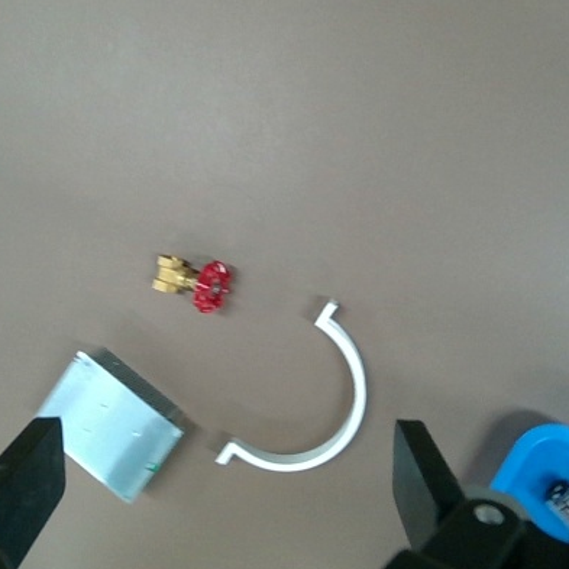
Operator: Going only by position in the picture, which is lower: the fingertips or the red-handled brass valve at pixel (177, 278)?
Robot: The fingertips
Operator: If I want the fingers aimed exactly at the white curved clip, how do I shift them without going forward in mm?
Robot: right by 10, down by 191
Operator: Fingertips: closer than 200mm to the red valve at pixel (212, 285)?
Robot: No
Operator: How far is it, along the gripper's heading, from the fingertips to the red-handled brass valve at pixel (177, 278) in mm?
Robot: 390
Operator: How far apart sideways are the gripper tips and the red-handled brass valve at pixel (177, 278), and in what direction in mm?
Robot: left by 76
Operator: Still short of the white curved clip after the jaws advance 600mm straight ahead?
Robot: No
